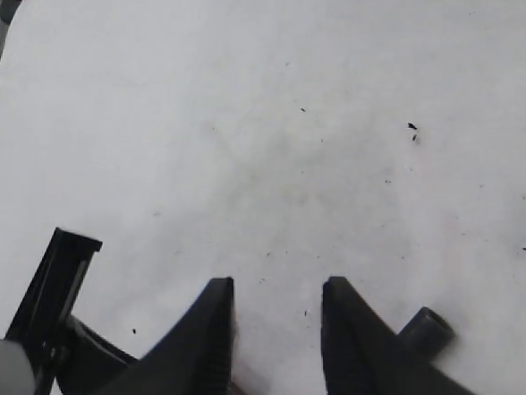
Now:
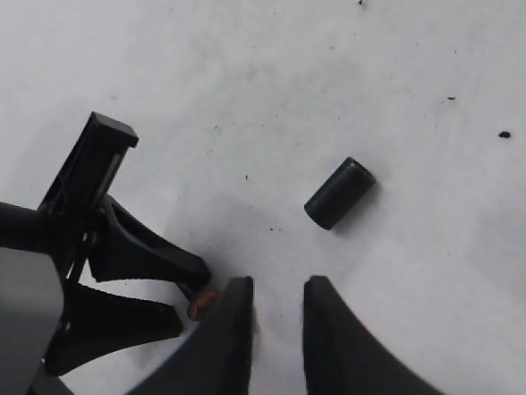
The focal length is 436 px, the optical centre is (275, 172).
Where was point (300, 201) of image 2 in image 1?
hidden
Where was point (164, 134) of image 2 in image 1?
[212, 257]
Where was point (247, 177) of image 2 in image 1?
[306, 313]
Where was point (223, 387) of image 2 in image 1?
on the gripper
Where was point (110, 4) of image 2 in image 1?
[148, 118]
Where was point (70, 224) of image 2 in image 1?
moved
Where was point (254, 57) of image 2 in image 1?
[305, 184]
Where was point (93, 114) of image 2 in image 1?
moved
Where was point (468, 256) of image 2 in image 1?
out of view
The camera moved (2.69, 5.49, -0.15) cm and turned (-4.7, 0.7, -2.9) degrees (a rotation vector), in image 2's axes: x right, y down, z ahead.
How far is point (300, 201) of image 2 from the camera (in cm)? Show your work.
Same point in image 1: hidden, so can't triangulate
Depth by eye ≈ 22.8 cm
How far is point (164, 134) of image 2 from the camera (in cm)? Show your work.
Same point in image 1: (212, 257)
Lens distortion: small
Corrected for the turn = (212, 257) rotated by (4.7, -0.7, 2.9) degrees = (204, 217)
Disparity in y = 217 − 134 = 83 px
Pixels from centre = 217 − 172 = 45 px
Depth = (focal length × move down − pixels from centre × move ahead) ÷ disparity = (436 × 5.49 − 45 × (-0.15)) ÷ 83 = (2393.64 − (-6.75)) ÷ 83 = 2400.39 ÷ 83 = 28.9 cm
